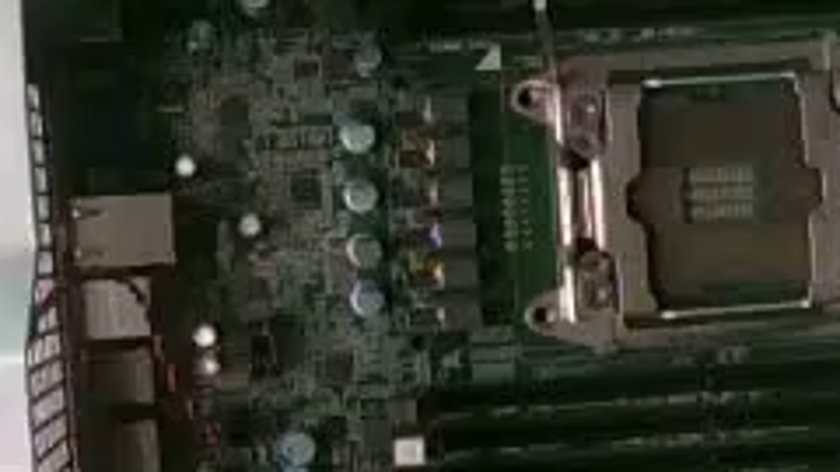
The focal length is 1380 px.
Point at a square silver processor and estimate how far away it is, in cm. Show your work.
Location: (726, 215)
Opposite edges: (706, 47), (725, 337)
Size in the image = √((725 − 706)² + (337 − 47)²) = 291 px
Actual size ≈ 7.4 cm
Distance from the camera = focal length × actual size ÷ size in the image = 1380 × 7.4 ÷ 291 = 35.1 cm
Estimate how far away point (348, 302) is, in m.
0.352
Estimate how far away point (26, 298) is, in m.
0.210
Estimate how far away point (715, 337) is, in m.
0.351
